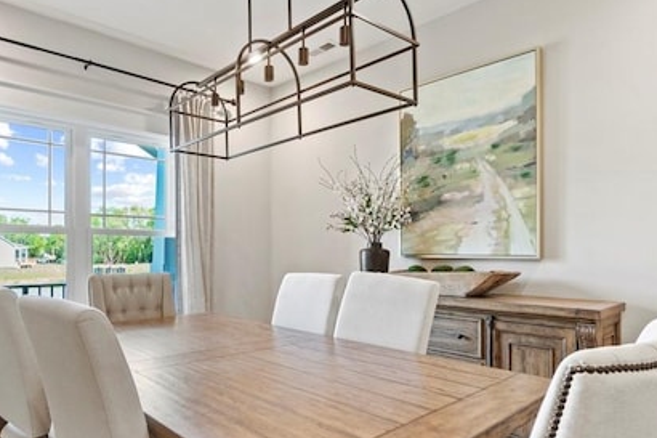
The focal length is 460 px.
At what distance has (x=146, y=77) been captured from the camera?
357cm

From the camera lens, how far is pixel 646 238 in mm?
2461

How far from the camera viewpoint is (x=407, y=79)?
3.51 metres

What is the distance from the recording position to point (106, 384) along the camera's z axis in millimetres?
938

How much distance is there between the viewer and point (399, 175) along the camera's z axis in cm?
342

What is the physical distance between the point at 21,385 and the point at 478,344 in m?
2.12

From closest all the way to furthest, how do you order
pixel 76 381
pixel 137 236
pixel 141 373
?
pixel 76 381
pixel 141 373
pixel 137 236

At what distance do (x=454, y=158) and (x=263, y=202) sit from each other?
75.7 inches

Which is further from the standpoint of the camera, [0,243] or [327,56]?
[327,56]

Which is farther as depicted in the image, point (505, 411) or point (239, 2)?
point (239, 2)

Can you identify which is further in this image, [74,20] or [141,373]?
[74,20]

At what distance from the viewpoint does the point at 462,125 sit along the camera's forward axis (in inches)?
122

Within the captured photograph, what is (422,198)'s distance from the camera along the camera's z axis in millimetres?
3265

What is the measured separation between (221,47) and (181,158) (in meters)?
0.93

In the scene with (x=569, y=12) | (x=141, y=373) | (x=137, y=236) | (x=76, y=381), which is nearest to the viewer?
(x=76, y=381)

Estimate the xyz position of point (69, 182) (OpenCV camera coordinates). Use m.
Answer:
(-1.93, -0.27, 3.25)

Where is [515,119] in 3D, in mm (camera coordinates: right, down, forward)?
(1082, -572, 2889)

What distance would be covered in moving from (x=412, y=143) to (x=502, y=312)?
4.64 ft

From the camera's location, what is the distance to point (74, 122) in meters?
3.25

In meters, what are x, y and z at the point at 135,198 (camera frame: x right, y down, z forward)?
(-1.59, -0.17, 3.62)

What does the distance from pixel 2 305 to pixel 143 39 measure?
2664mm

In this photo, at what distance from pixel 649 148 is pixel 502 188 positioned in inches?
27.7

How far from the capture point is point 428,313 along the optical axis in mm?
1974
